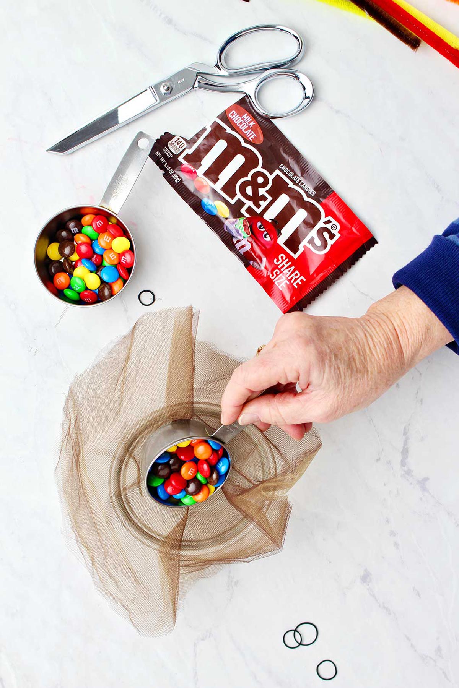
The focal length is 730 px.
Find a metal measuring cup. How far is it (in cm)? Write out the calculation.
Pixel: (103, 208)
Endpoints: (41, 283), (153, 138)
Apparent size = sqrt((153 - 41)^2 + (283 - 138)^2) = 183 px
True size: about 15.0 cm
Depth = focal length * true size / apparent size = 730 * 15.0 / 183 = 59.8 cm
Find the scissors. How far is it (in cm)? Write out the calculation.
Pixel: (202, 82)
Endpoints: (49, 148), (301, 55)
Apparent size = sqrt((301 - 49)^2 + (148 - 55)^2) = 269 px
True size: about 22.5 cm
Depth = focal length * true size / apparent size = 730 * 22.5 / 269 = 61.1 cm
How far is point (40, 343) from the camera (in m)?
0.62
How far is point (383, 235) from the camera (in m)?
0.62
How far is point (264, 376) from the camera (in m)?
0.51
